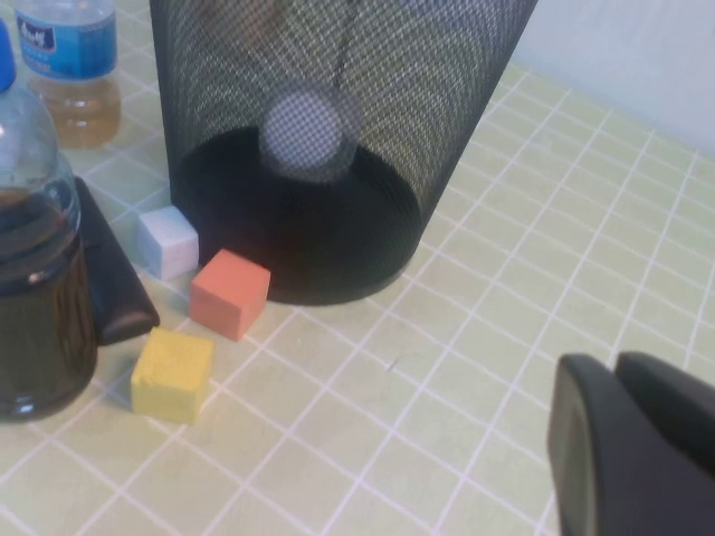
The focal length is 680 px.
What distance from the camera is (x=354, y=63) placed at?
0.342 meters

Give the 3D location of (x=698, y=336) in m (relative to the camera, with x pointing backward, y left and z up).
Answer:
(-0.524, -0.263, -0.042)

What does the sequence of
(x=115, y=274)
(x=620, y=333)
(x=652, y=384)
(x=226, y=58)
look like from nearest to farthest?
1. (x=652, y=384)
2. (x=226, y=58)
3. (x=115, y=274)
4. (x=620, y=333)

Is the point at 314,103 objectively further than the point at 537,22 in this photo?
No

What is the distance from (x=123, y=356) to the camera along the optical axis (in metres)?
0.410

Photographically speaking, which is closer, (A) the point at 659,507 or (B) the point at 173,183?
(A) the point at 659,507

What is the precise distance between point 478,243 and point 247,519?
0.954ft

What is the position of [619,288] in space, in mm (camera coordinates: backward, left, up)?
(-544, -211, -5)

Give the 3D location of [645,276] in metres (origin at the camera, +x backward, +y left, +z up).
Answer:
(-0.560, -0.238, 0.005)

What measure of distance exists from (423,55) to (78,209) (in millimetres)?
183

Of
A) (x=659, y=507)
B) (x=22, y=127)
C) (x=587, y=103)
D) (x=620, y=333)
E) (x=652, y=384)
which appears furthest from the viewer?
(x=587, y=103)

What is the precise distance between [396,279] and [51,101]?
0.908 ft

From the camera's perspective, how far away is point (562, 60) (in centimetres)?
75.0

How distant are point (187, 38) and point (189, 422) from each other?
211mm

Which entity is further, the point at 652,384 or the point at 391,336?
the point at 391,336

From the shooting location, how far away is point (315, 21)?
1.073 ft

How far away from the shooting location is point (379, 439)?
1.333ft

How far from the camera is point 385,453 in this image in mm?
401

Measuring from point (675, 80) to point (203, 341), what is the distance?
1.878 feet

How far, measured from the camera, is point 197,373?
37.0cm

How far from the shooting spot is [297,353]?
43.7 cm

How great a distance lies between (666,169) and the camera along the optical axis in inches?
26.79

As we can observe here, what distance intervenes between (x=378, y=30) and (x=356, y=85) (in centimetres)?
3.2
